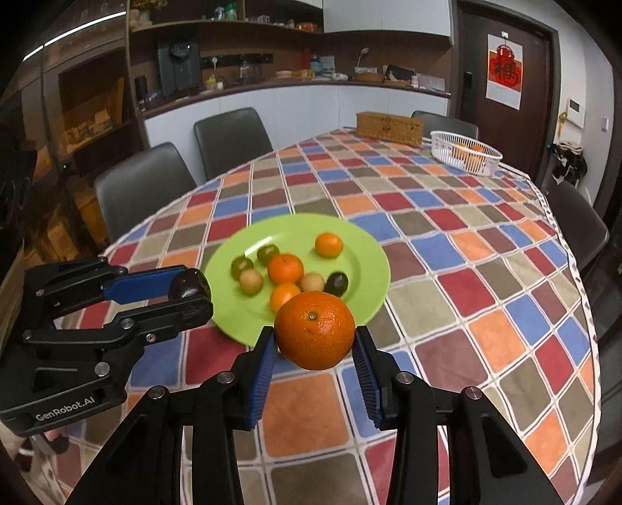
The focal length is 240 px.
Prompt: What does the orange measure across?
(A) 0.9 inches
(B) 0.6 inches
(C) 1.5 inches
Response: (C) 1.5 inches

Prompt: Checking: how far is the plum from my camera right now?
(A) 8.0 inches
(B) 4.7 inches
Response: (B) 4.7 inches

